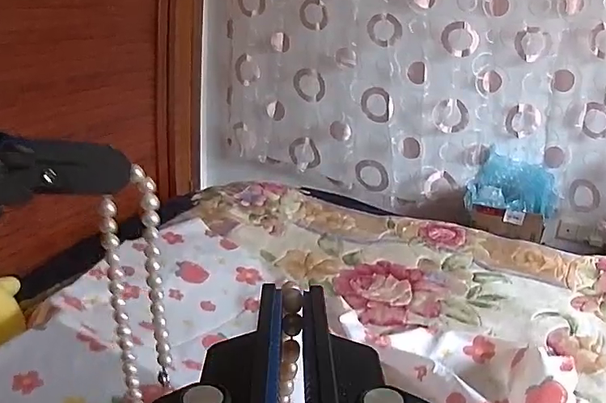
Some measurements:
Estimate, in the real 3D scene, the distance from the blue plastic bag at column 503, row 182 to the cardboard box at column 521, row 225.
23.7 cm

